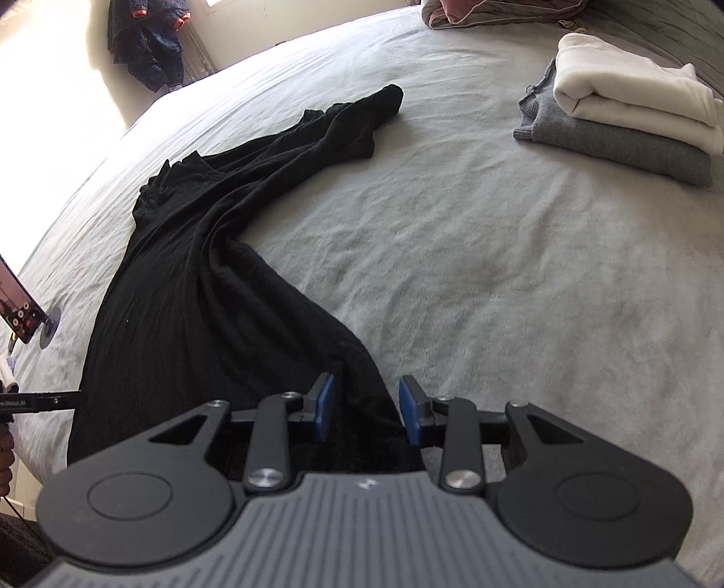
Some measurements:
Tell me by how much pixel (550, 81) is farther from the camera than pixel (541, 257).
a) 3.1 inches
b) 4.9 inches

a) 3.1 inches

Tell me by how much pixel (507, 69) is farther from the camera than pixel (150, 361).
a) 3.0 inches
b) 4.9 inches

b) 4.9 inches

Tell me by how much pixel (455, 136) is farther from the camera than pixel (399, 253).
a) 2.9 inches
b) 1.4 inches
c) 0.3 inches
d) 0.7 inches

a) 2.9 inches

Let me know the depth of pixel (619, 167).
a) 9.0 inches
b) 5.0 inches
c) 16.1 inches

a) 9.0 inches

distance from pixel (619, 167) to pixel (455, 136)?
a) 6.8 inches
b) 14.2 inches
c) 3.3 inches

a) 6.8 inches

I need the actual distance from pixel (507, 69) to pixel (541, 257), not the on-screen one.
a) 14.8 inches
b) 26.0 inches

a) 14.8 inches

